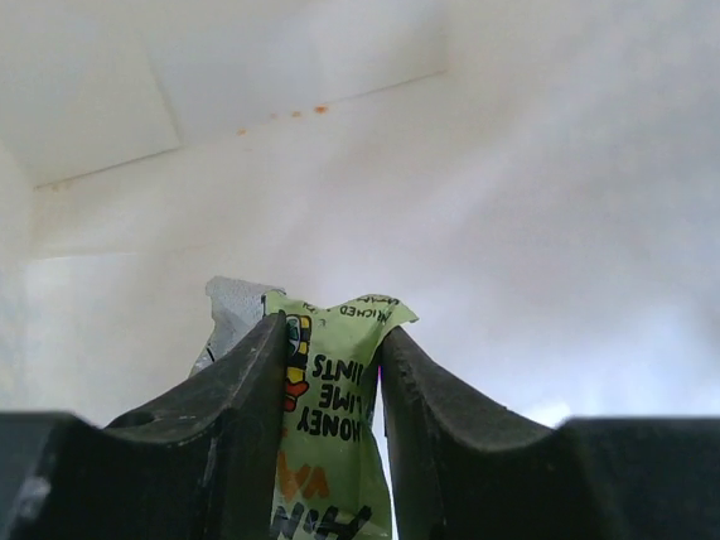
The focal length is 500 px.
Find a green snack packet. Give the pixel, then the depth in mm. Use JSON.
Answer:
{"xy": [323, 448], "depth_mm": 125}

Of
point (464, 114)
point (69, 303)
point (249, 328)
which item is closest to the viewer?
point (249, 328)

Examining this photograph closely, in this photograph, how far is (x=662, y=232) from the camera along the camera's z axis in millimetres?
330

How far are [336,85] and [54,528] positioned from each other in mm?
303

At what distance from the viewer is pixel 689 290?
0.325 meters

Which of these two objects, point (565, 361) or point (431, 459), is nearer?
point (431, 459)

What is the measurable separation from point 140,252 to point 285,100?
0.127 m

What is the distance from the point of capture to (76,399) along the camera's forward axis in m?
0.270

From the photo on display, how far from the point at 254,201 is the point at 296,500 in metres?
0.207

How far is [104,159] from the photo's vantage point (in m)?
0.287

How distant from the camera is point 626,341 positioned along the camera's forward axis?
12.37 inches

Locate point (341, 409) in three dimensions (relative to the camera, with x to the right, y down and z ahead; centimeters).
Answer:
(-0.5, 3.6, 12.6)

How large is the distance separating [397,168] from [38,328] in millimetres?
230

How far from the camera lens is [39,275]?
275mm

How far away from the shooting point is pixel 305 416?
0.412 ft

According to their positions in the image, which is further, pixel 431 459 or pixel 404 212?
pixel 404 212

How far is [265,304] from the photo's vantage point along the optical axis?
0.143m

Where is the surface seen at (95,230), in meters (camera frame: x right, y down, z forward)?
(-0.155, -0.023, 0.282)
